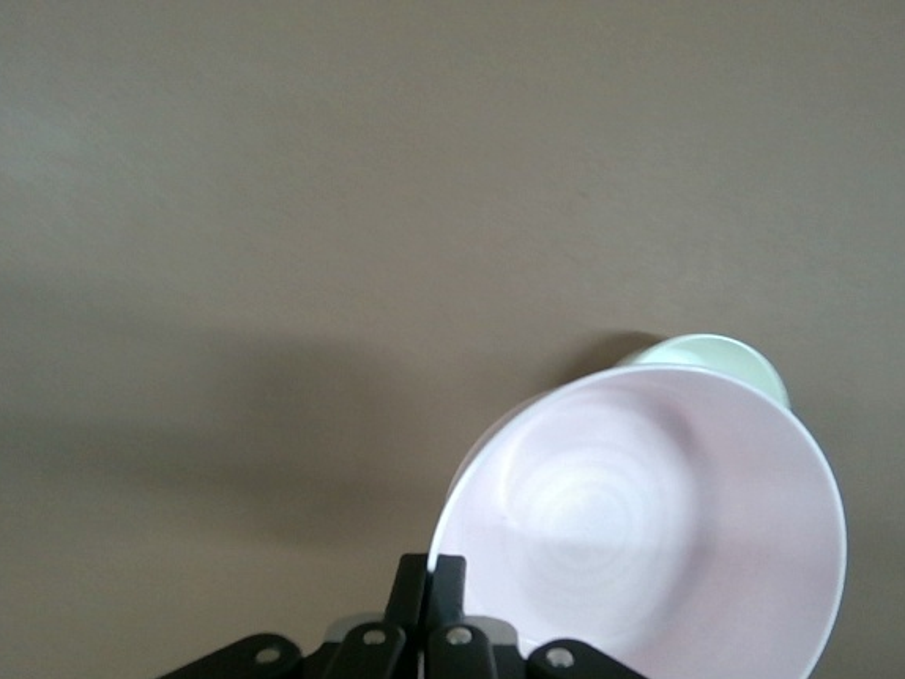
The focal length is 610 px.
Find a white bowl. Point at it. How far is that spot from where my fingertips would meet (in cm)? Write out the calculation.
Where the fingertips would meet: pixel (431, 615), depth ≈ 16.4 cm
White bowl: pixel (648, 515), depth ≈ 20.2 cm
Ahead = object depth - fingertip depth = 20.2 - 16.4 = 3.8 cm
Right of the fingertips ≈ 7.0 cm
Down from the fingertips ≈ -1.9 cm
Straight-line distance = √(ahead² + right² + down²) = √(3.8² + 7.0² + (-1.9)²) = 8.2 cm
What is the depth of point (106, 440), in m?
0.342
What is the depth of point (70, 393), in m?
0.334
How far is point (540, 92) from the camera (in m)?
0.347
